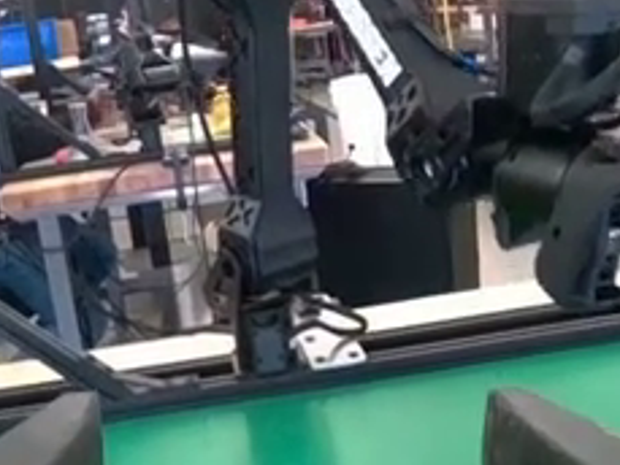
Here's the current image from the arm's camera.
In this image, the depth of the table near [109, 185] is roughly 77.7 inches.
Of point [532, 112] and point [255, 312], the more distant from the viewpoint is point [255, 312].
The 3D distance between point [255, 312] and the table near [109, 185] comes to 50.4 inches.
